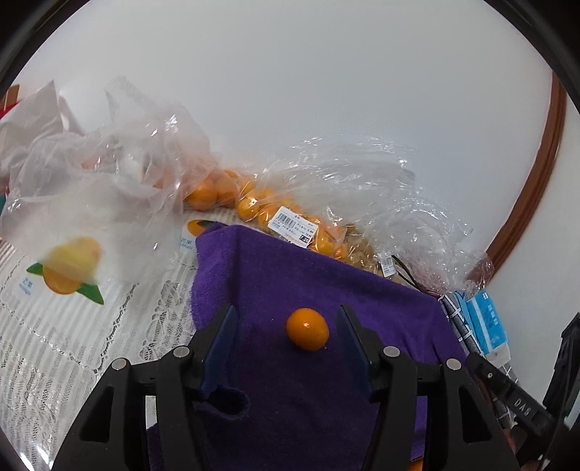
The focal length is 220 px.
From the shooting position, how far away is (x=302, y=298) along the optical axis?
0.709 feet

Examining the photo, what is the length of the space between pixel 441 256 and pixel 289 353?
41.2 cm

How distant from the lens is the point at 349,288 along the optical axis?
0.25 metres

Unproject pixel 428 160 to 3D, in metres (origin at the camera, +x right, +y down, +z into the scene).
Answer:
(0.275, -0.177, 0.341)

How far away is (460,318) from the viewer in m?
0.25

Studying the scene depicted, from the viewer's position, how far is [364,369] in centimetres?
7.2

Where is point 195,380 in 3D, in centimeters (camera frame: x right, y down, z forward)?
(-3.2, 4.6, 6.5)

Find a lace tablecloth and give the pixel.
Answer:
[54, 333]

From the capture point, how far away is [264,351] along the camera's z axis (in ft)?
0.51

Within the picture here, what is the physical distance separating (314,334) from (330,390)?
50mm

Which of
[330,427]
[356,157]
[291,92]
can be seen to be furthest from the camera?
[356,157]

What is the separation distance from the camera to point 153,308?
5.57 inches

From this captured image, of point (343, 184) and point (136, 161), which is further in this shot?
point (343, 184)

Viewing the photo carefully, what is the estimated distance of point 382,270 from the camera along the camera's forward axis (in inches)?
11.87

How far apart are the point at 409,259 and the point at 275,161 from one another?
0.890 ft

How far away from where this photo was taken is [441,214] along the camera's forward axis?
327 mm

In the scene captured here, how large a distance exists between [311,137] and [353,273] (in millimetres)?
217

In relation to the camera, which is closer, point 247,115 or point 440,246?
point 247,115

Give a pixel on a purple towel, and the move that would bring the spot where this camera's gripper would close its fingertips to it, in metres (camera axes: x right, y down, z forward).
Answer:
[326, 282], offset (0.043, -0.001, 0.106)
